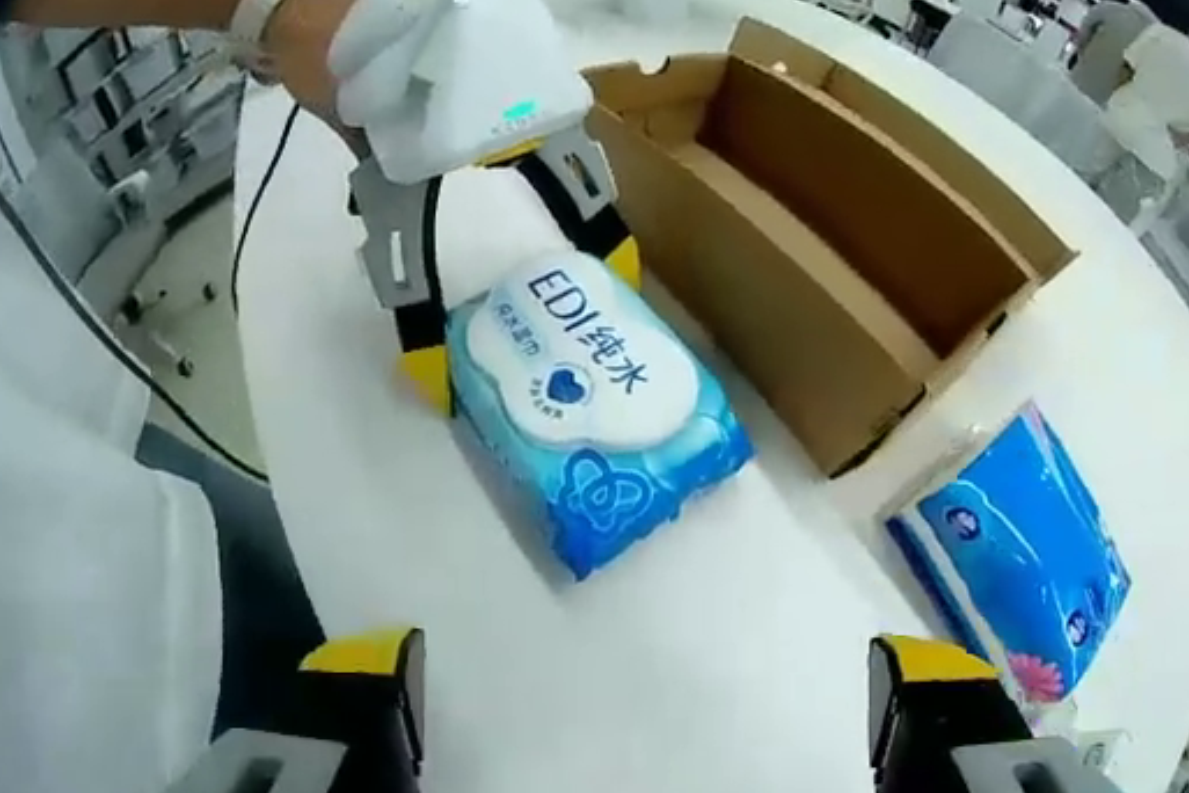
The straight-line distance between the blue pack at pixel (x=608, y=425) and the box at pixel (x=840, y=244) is 0.25 m.
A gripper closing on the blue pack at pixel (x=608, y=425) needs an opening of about 0.09 m.
